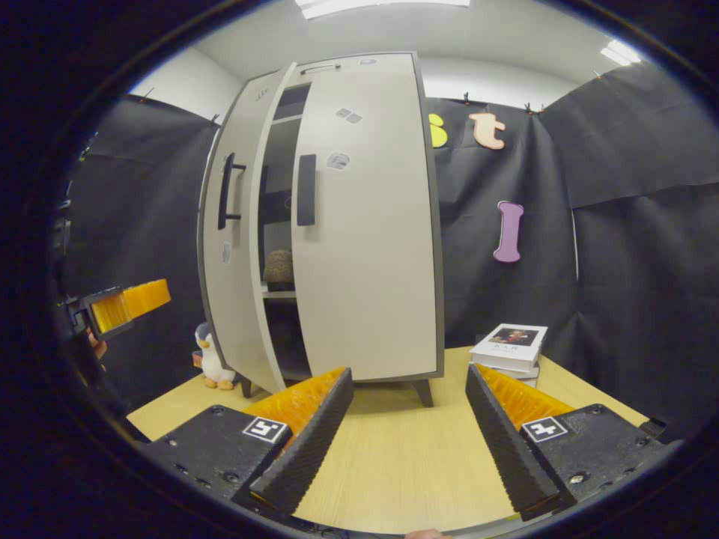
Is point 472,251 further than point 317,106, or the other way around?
point 472,251

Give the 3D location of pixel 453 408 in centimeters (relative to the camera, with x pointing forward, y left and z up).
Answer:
(42.6, -19.6, -36.0)

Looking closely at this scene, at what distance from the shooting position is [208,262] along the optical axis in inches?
17.46

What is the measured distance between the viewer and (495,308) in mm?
871

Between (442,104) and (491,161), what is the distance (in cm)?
45.1

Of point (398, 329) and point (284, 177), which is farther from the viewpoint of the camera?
point (284, 177)

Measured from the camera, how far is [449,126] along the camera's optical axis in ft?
2.88

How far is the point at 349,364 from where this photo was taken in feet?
1.40

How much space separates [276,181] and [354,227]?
0.50 metres

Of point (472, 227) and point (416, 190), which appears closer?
point (416, 190)

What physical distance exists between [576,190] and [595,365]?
0.90 m

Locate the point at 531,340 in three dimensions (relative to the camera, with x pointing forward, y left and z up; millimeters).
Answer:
(500, -456, -221)

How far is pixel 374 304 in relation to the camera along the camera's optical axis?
415 mm

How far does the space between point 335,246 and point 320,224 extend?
2.04 inches

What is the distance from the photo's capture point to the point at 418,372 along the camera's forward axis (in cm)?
41.9

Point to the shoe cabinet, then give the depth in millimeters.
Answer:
[367, 224], 407 millimeters

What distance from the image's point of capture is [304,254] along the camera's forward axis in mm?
414

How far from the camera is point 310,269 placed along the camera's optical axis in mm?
416
